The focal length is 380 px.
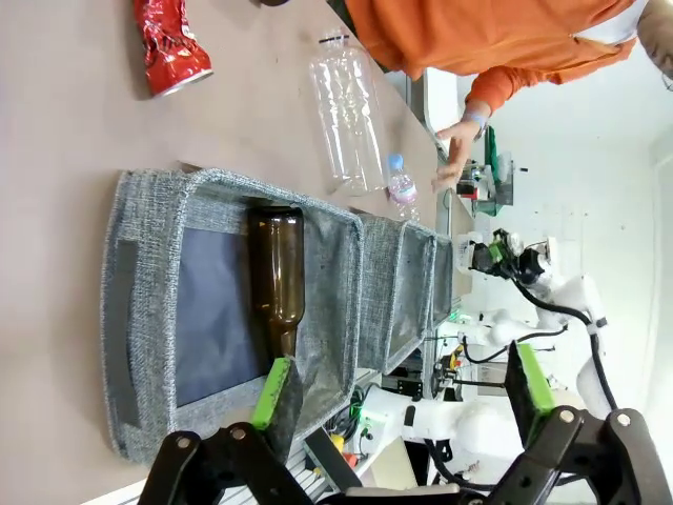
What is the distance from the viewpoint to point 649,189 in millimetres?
2609

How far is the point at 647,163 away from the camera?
260.6 cm

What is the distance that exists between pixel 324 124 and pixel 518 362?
463 mm

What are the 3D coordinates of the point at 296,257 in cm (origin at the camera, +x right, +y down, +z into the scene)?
(-4.1, -0.1, 38.2)

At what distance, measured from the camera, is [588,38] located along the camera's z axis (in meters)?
0.533

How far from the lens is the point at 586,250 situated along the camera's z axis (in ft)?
9.449

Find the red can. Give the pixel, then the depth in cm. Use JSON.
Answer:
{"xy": [169, 47], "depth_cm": 23.2}

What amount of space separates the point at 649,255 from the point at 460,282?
6.539ft

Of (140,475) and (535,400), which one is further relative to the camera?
(140,475)

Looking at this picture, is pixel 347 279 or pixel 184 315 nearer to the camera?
pixel 184 315

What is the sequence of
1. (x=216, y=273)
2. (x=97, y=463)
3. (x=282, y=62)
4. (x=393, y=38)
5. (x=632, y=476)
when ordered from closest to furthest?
(x=632, y=476)
(x=97, y=463)
(x=216, y=273)
(x=282, y=62)
(x=393, y=38)

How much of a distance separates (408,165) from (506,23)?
0.411 meters

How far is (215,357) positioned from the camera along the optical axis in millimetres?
343

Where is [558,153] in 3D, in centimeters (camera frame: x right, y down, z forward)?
(203.4, -96.1, 299.3)

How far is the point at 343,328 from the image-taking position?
45.8 centimetres

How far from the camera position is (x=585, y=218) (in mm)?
2889

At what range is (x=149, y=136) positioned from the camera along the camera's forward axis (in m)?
0.266

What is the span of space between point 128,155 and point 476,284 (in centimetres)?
316.5
